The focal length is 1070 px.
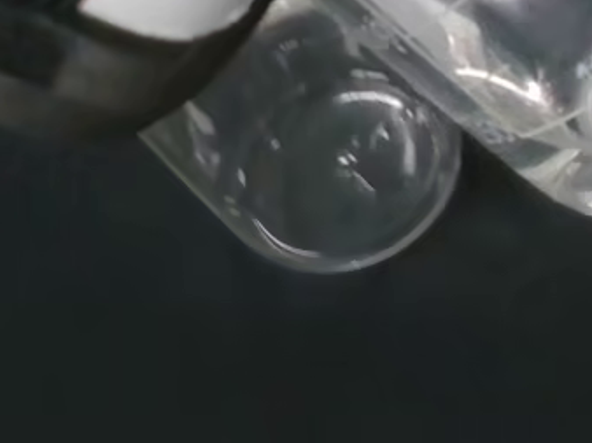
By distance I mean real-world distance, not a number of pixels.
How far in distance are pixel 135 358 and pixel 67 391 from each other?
0.063 ft

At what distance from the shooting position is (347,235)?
26.4 cm

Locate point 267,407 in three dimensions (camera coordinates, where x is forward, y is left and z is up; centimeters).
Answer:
(25.2, 0.7, -4.3)

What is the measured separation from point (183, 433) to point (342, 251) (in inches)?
2.25

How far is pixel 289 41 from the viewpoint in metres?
0.297

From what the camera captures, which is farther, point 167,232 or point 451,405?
point 167,232

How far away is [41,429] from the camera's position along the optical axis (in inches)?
10.66

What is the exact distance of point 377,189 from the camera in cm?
26.7

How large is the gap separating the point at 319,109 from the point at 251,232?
0.038 meters

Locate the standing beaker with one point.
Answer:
(342, 163)

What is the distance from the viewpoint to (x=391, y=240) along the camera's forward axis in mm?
259

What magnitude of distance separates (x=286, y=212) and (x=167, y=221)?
0.111 feet

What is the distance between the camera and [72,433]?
0.267 meters

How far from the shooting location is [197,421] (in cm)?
25.7

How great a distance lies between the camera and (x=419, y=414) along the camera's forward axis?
0.239 m

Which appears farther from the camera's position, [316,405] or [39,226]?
[39,226]

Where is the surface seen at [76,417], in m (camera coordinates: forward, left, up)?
(0.269, 0.054, -0.048)
